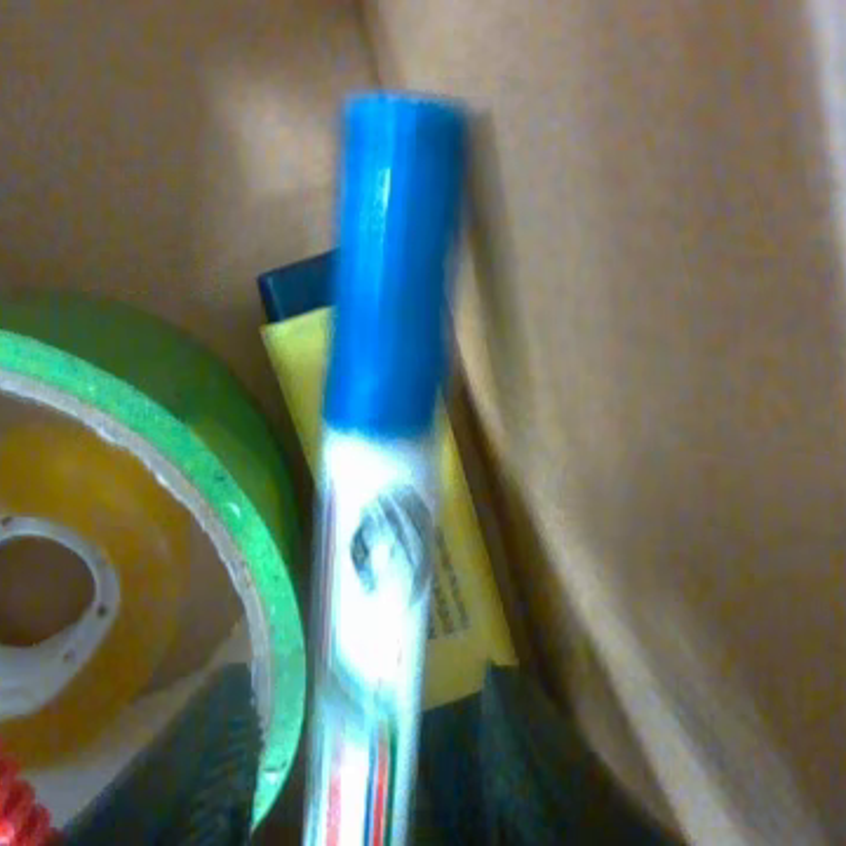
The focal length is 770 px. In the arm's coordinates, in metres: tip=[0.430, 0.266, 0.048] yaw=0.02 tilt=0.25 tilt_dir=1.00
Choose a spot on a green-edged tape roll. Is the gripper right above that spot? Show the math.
Green-edged tape roll: at (78, 348)
Spot straight below the gripper: (361, 664)
Gap right in the image ≈ -0.034 m
Gap up in the image ≈ 0.043 m
Image right, in the arm's axes = (cos(yaw), sin(yaw)) = (cos(0.02), sin(0.02)) = (1.000, 0.020)
Image up, in the arm's axes = (-sin(yaw), cos(yaw)) = (-0.020, 1.000)
Move = gap right × image right + gap up × image up = -0.034 × (1.000, 0.020) + 0.043 × (-0.020, 1.000) = (-0.035, 0.042) m
Goal = tip + move = (0.430, 0.266) + (-0.035, 0.042) = (0.395, 0.308) m
Distance to move = √((-0.035)² + 0.042²) = 0.055 m
Lined up (within 0.02 m)? 0.055 ≥ 0.02, so no
